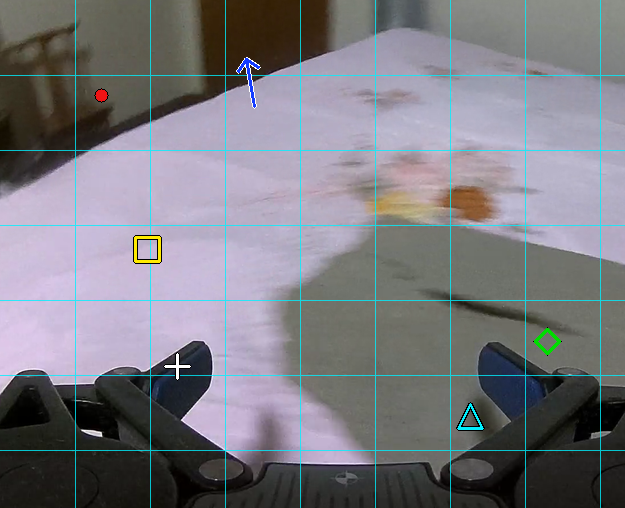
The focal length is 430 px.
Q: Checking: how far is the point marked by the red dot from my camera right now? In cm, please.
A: 173.9
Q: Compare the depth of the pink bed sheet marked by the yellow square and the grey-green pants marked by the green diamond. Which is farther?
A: pink bed sheet
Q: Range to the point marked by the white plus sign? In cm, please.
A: 11.4
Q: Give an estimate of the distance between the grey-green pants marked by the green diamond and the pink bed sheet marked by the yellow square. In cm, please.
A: 28.3
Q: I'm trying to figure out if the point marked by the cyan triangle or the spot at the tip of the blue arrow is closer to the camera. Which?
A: point marked by the cyan triangle
